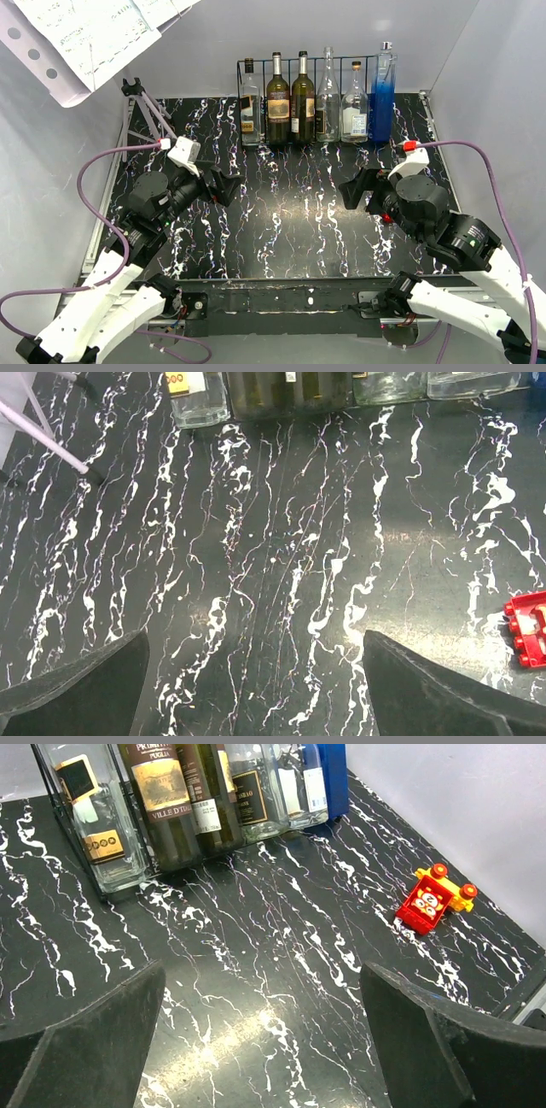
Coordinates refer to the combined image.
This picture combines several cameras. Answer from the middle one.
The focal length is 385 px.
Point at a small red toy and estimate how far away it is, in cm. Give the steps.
Position in the image: (543, 626)
Edge pixels: (537, 592), (537, 668)
Apparent size = 668 − 592 = 76 px
Actual size ≈ 6.7 cm
Depth = focal length × actual size ÷ apparent size = 385 × 6.7 ÷ 76 = 33.9 cm
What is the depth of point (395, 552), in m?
0.429
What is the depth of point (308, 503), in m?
0.485
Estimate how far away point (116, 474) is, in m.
0.626
